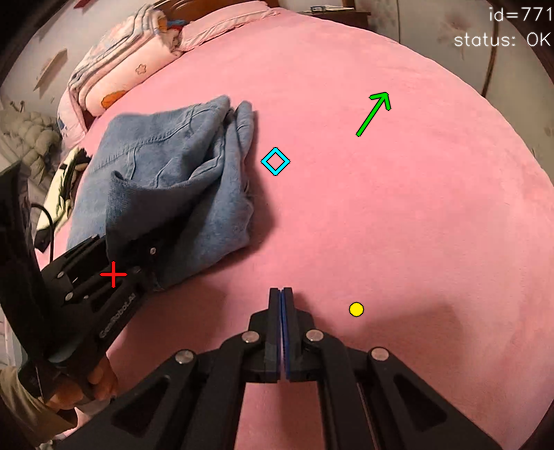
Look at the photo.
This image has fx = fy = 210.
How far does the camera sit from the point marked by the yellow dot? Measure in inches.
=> around 5.0in
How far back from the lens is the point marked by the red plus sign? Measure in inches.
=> around 3.9in
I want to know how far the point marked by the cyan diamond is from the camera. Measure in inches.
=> around 7.7in
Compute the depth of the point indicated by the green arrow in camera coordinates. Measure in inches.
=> around 8.2in
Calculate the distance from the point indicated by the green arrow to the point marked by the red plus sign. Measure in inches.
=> around 13.4in
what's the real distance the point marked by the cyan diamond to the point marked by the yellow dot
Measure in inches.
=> around 5.9in
